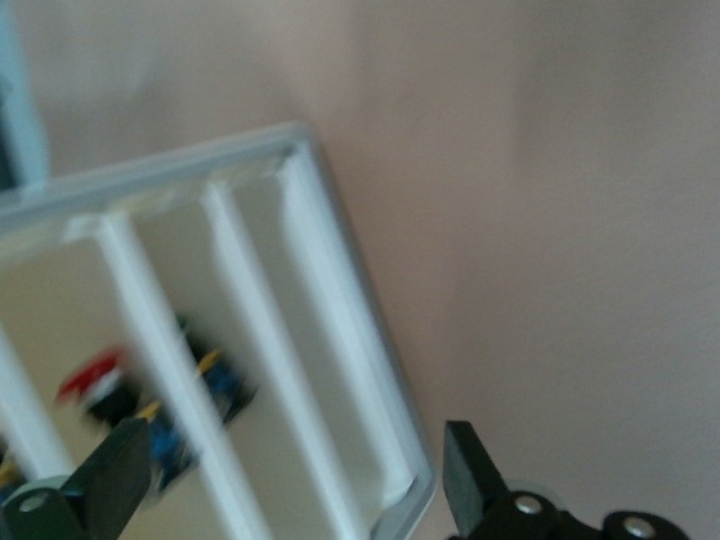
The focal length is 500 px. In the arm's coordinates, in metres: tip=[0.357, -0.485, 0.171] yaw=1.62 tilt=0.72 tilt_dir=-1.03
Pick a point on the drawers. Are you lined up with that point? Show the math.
Drawers: at (170, 370)
Where the gripper would land if lowered straight down: (495, 267)
Offset right in the image ≈ -0.098 m
Offset up in the image ≈ -0.021 m
Image right, in the arm's axes = (cos(yaw), sin(yaw)) = (cos(1.62), sin(1.62)) = (-0.049, 0.999)
Image up, in the arm's axes = (-sin(yaw), cos(yaw)) = (-0.999, -0.049)
Move = offset right · image right + offset up · image up = -0.098 · (-0.049, 0.999) + (-0.021) · (-0.999, -0.049) = (0.026, -0.097) m
Target = tip + move = (0.357, -0.485) + (0.026, -0.097) = (0.383, -0.582) m
Length of the move = √(0.026² + (-0.097)²) = 0.100 m
Lined up (within 0.02 m)? 0.100 ≥ 0.02, so no
